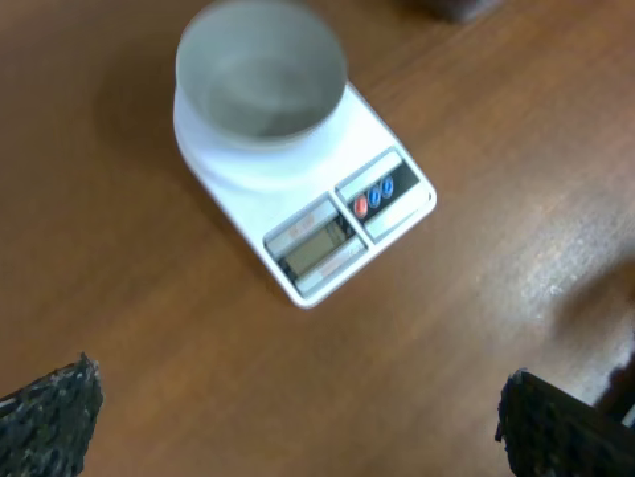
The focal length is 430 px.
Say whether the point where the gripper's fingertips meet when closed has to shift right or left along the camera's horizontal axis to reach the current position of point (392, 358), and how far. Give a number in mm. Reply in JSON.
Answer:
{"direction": "right", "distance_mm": 62}

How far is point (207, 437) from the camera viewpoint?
0.310 metres

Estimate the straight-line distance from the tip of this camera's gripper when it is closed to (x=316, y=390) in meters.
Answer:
0.248

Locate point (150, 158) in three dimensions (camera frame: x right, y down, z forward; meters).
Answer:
(-0.142, -0.068, 0.361)

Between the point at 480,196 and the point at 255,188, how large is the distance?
0.204 metres

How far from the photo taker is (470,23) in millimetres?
442

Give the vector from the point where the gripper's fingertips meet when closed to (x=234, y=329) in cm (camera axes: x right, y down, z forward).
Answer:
(-6.1, 3.7, 23.8)

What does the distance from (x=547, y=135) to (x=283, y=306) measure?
30.2 centimetres

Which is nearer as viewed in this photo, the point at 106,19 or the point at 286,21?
the point at 286,21

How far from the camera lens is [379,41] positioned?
1.385 feet

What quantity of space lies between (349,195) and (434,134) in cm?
11.4

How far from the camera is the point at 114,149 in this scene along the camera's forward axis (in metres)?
0.359

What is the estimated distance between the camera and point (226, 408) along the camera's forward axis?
1.041 feet

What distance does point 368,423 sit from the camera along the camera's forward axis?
32.8cm

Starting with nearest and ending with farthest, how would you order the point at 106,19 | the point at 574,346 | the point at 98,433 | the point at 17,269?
1. the point at 98,433
2. the point at 17,269
3. the point at 574,346
4. the point at 106,19

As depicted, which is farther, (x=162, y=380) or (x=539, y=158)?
(x=539, y=158)

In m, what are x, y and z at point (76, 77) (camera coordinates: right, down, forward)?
(-0.214, -0.142, 0.372)

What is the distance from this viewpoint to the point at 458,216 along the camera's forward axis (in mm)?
383

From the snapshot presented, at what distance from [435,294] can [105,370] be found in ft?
0.872

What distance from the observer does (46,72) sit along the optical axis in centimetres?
37.0

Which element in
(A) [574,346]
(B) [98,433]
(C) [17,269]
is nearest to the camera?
(B) [98,433]

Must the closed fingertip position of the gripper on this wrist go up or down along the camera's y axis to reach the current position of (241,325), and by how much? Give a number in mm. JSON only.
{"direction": "down", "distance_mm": 34}

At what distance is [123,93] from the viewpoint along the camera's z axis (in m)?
0.374

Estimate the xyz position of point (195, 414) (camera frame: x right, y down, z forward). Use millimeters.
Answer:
(-90, 129, 313)

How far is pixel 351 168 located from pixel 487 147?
0.469ft

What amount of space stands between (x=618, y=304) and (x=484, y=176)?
0.527 feet
